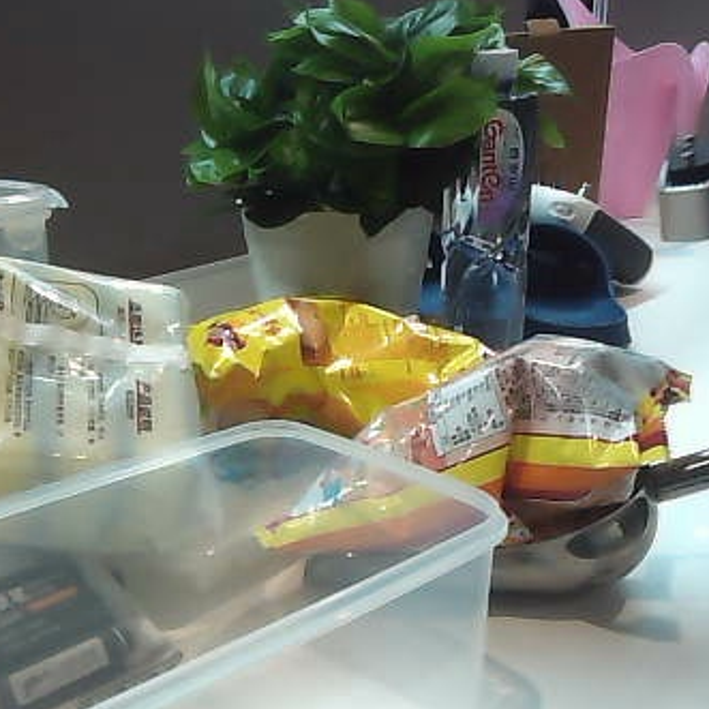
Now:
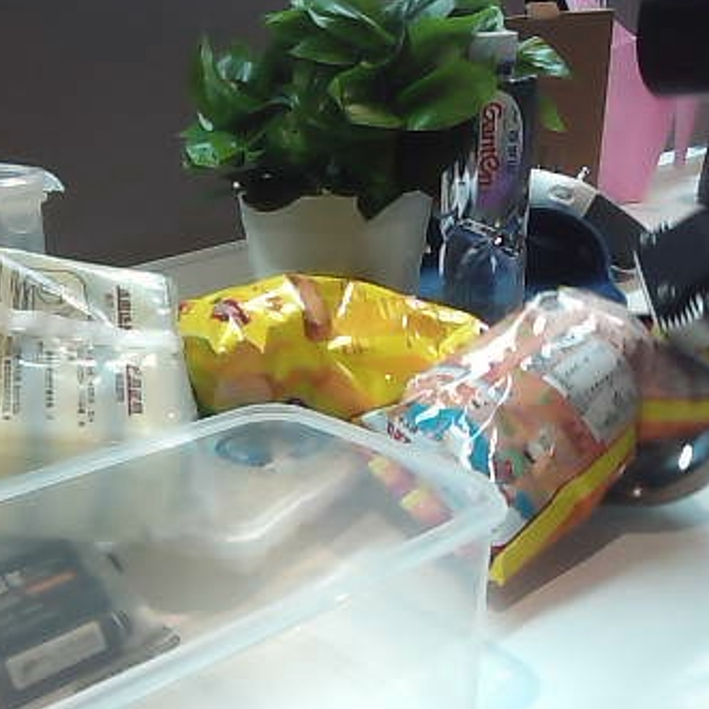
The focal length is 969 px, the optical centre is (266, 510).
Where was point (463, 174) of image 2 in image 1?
[464, 191]
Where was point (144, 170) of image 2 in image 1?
[147, 186]
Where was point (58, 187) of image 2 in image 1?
[62, 204]
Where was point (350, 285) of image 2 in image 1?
[350, 308]
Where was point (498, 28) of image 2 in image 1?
[499, 46]
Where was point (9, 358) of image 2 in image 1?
[21, 373]
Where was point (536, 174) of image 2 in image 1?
[537, 190]
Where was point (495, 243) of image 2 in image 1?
[497, 259]
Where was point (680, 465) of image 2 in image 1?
moved
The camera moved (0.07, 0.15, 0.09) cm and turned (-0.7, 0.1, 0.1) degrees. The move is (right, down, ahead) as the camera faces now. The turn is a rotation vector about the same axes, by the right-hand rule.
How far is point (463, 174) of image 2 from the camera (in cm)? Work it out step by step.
Same point in image 1: (464, 191)
Lens distortion: small
Corrected for the turn = (464, 191) rotated by (0.7, -0.1, -0.1) degrees = (462, 178)
Parallax in y = 178 − 174 = 4 px, too small to triangulate
Depth by eye ≈ 67.3 cm
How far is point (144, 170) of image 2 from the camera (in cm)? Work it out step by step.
Same point in image 1: (147, 186)
Lens distortion: small
Corrected for the turn = (147, 186) rotated by (0.7, -0.1, -0.1) degrees = (144, 173)
Parallax in y = 173 − 170 = 3 px, too small to triangulate
Depth by eye ≈ 91.4 cm
